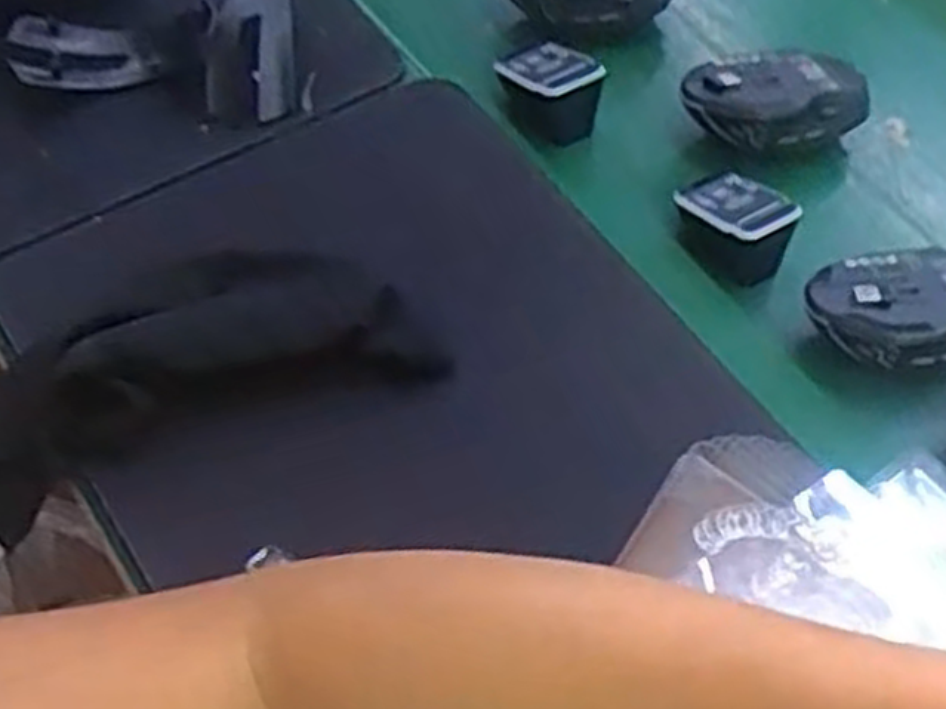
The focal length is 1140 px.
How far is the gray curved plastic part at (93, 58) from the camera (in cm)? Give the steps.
Endpoints: (3, 45), (164, 69)
Physical size ≈ 10.5 cm
Size in the image = √((164 − 3)² + (69 − 45)²) = 163 px
Depth = focal length × physical size ÷ size in the image = 1140 × 10.5 ÷ 163 = 73.4 cm
